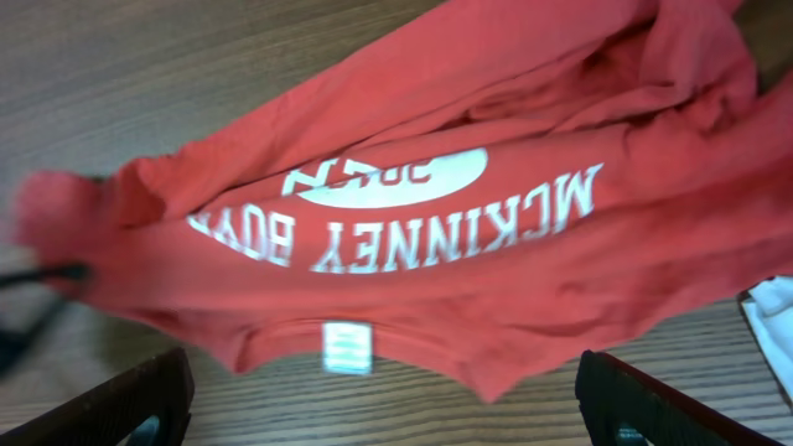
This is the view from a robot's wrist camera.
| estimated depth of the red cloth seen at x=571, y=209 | 26.6 centimeters |
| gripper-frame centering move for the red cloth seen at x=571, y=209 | right 11.7 centimeters, down 3.2 centimeters |
